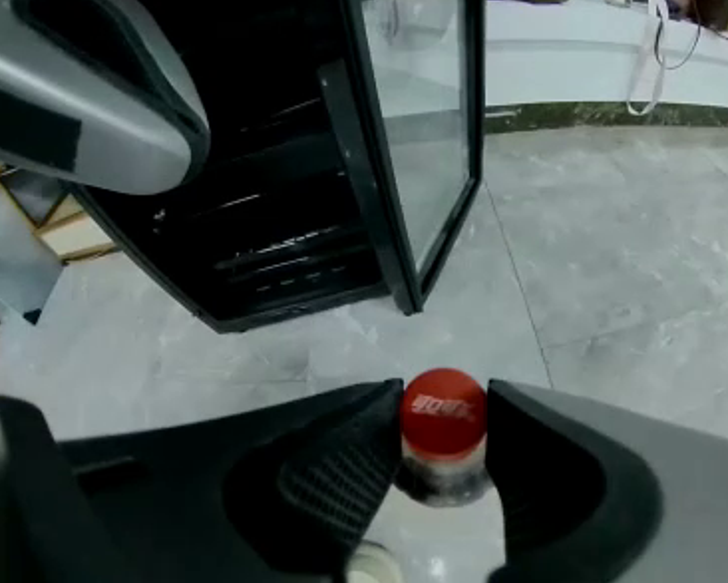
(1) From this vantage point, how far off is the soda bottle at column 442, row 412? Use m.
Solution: about 0.102 meters
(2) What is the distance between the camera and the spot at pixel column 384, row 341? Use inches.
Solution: about 21.5 inches
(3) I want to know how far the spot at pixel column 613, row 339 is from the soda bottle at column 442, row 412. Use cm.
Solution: about 50.7 centimeters
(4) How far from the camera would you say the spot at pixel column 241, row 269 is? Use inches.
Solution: about 21.4 inches
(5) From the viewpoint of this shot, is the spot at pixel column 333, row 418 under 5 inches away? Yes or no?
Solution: yes
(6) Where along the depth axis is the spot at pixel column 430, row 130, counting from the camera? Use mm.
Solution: about 392 millimeters
